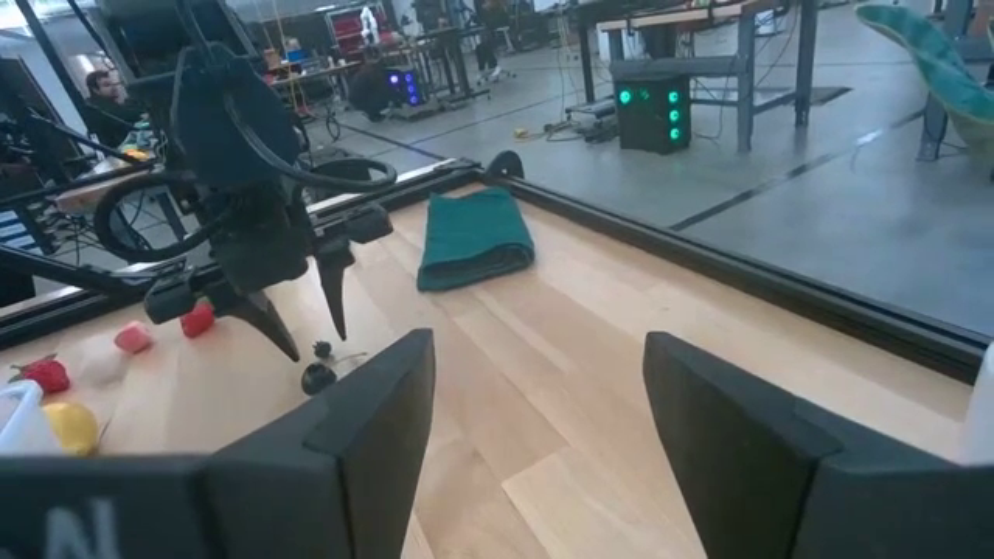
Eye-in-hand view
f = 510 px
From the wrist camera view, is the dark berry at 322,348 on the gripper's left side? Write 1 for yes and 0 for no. 1
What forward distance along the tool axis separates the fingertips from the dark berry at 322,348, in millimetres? 285 mm
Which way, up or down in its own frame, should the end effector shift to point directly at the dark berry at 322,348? down
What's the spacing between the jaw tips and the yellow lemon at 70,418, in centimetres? 42.6 cm
